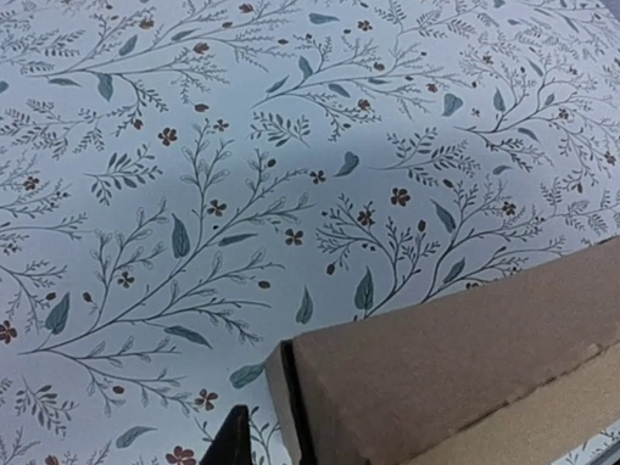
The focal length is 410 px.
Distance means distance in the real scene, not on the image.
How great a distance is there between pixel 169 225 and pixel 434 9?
0.38 metres

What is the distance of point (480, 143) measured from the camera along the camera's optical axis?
1.188 ft

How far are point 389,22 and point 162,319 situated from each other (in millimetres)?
370

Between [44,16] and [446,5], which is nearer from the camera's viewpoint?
[44,16]

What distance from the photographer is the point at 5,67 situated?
0.34m

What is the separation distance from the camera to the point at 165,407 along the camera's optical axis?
0.26 metres

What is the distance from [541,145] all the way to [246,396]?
35.7cm

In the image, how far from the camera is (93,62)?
346 millimetres

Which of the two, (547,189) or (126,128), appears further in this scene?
(547,189)

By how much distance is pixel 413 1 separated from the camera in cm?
42.7

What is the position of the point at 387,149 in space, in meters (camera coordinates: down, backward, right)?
(-0.071, -0.346, 0.067)

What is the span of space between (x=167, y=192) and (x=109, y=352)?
0.424 ft

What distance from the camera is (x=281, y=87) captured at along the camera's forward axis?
0.36 m

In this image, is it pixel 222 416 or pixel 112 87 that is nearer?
pixel 222 416

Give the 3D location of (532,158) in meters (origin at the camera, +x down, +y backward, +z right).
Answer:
(-0.070, -0.365, 0.220)

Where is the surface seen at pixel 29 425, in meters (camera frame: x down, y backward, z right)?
(0.144, -0.233, -0.201)

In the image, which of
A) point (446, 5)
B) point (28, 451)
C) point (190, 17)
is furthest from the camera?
point (446, 5)

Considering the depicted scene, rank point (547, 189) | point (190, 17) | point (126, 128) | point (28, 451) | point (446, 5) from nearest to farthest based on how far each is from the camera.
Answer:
point (28, 451), point (126, 128), point (547, 189), point (190, 17), point (446, 5)

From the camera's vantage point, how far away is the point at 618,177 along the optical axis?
375 mm

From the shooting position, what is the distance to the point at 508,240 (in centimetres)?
33.0

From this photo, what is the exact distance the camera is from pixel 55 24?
1.185 feet

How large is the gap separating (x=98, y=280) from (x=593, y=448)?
431mm

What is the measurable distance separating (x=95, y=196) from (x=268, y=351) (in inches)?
7.13
